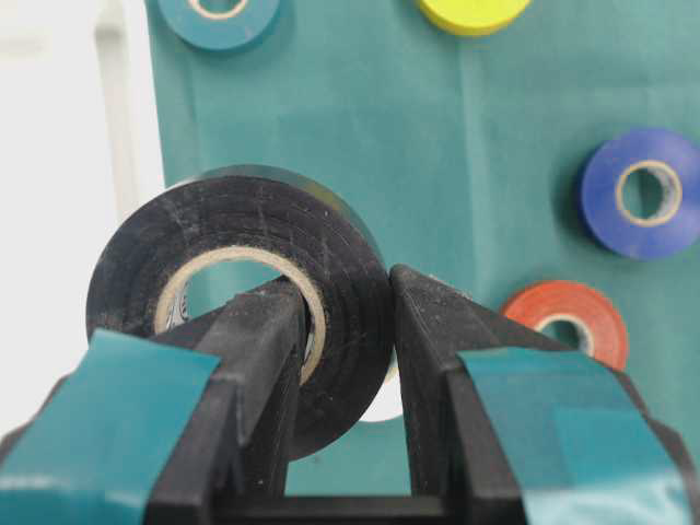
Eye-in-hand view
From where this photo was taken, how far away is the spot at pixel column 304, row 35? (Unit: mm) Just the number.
419
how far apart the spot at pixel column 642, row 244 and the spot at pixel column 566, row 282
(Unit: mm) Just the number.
49
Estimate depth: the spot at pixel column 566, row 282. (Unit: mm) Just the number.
399
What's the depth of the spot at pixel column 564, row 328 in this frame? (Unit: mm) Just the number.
416
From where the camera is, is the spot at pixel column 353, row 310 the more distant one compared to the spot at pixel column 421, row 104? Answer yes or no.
no
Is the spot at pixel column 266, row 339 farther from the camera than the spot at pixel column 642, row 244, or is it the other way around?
spot at pixel column 642, row 244
